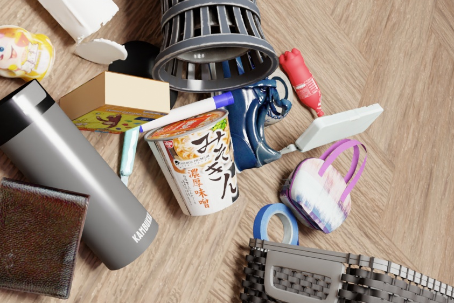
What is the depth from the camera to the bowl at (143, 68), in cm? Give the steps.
Edges: (108, 65), (174, 105)
Real size across the line of sight ≈ 11.3 cm
Apparent size = √((174 − 108)² + (105 − 65)²) = 77 px
Focal length ≈ 490 px
Distance from the camera = focal length × real size / apparent size = 490 × 11.3 / 77 = 71.9 cm
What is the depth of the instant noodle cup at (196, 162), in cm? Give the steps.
Edges: (183, 120), (213, 213)
Real size across the line of sight ≈ 13.9 cm
Apparent size = √((213 − 183)² + (213 − 120)²) = 98 px
Distance from the camera = focal length × real size / apparent size = 490 × 13.9 / 98 = 69.5 cm
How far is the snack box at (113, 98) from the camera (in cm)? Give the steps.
Edges: (59, 99), (170, 110)
Real size across the line of sight ≈ 14.1 cm
Apparent size = √((170 − 59)² + (110 − 99)²) = 112 px
Distance from the camera = focal length × real size / apparent size = 490 × 14.1 / 112 = 61.7 cm
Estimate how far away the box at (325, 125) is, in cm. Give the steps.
Edges: (279, 150), (378, 116)
Real size across the line of sight ≈ 18.5 cm
Apparent size = √((378 − 279)² + (150 − 116)²) = 105 px
Distance from the camera = focal length × real size / apparent size = 490 × 18.5 / 105 = 86.3 cm
